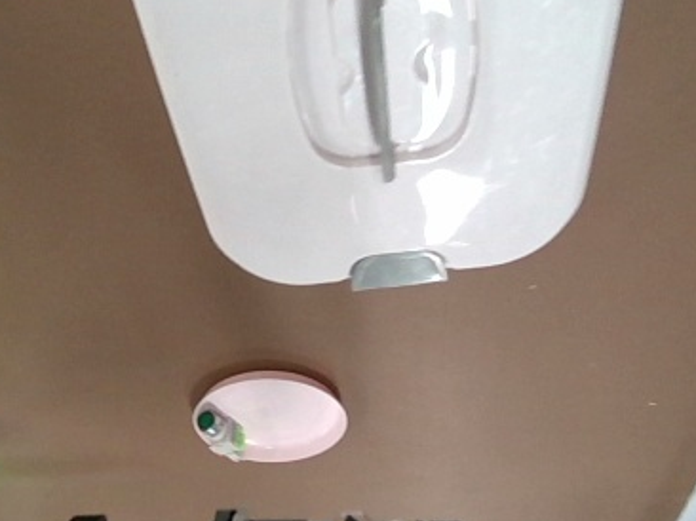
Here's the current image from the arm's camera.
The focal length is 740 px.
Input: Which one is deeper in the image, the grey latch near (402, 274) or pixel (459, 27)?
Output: grey latch near (402, 274)
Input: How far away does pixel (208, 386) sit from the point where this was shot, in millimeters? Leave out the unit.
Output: 844
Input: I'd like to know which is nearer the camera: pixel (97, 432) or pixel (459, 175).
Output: pixel (459, 175)
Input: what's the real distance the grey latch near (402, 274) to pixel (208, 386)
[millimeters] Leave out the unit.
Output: 423
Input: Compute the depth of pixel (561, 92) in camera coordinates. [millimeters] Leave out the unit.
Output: 409
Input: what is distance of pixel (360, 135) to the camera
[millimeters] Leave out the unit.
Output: 423
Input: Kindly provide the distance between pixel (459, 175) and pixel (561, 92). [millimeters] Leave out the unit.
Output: 75
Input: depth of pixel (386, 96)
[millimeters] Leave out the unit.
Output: 402
